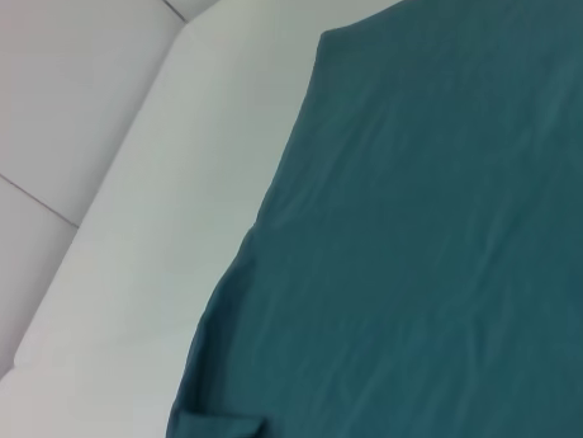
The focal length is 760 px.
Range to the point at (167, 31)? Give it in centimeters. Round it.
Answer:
116 centimeters from the camera.
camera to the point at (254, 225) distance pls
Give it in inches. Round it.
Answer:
26 inches.
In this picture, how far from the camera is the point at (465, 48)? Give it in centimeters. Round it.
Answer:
The depth is 58 centimeters.
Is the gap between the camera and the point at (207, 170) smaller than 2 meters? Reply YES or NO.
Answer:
YES.
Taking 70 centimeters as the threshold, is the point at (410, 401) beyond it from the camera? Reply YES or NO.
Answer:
NO.
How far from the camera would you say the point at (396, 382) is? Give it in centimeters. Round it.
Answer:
Approximately 43 centimeters.
